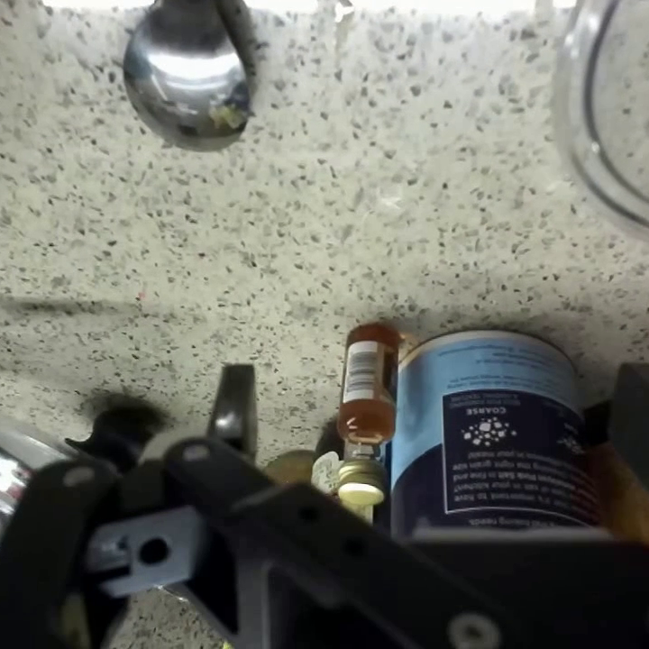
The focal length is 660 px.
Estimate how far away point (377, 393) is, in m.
0.273
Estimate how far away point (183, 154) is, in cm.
23.6
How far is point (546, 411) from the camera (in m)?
0.265
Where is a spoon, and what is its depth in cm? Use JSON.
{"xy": [185, 70], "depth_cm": 20.5}
